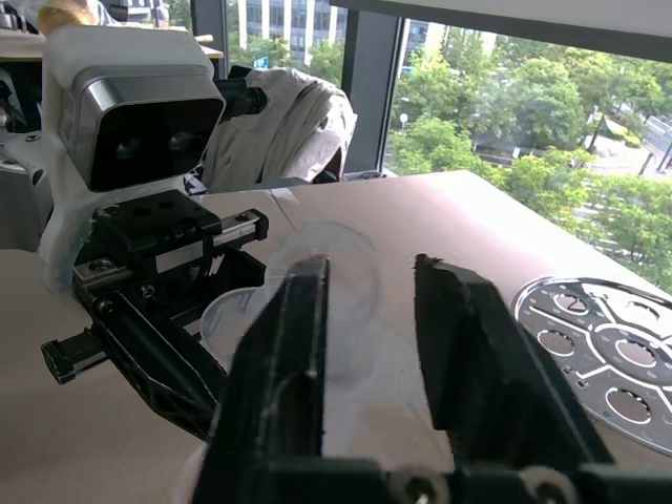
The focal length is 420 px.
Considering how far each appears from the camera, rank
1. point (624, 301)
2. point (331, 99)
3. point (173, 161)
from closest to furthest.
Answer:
1. point (173, 161)
2. point (624, 301)
3. point (331, 99)

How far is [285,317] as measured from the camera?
0.070 m

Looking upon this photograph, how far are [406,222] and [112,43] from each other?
1.542 ft

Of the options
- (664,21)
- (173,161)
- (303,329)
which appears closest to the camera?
(303,329)

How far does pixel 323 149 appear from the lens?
932 millimetres

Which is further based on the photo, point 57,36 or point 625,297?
point 625,297

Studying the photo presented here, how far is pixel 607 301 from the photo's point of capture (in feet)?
1.332

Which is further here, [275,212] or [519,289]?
[275,212]

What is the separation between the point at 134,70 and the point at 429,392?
117 mm

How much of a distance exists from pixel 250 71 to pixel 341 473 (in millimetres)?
1114

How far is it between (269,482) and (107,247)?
0.127 meters

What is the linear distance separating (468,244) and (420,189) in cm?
16.7

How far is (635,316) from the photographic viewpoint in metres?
0.388

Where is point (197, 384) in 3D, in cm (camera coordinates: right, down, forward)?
(-3.7, 3.8, 11.9)

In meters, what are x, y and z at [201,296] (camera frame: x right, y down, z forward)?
(-0.055, 0.020, 0.183)

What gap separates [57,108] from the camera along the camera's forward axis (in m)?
0.128

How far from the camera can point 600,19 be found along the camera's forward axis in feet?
1.874

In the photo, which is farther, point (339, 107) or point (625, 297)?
point (339, 107)

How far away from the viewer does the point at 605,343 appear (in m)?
0.357

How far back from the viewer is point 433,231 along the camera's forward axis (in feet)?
1.777

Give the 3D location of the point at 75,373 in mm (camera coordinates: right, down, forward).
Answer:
(-95, 46, 156)

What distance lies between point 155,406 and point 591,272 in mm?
481

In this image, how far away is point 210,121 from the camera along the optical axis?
0.474 ft
